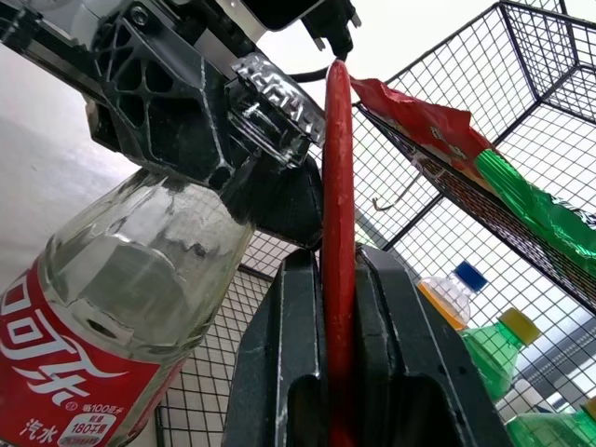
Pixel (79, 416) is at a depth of 4.3in.
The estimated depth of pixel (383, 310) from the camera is 2.6in.
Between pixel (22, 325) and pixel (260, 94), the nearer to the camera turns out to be pixel (260, 94).
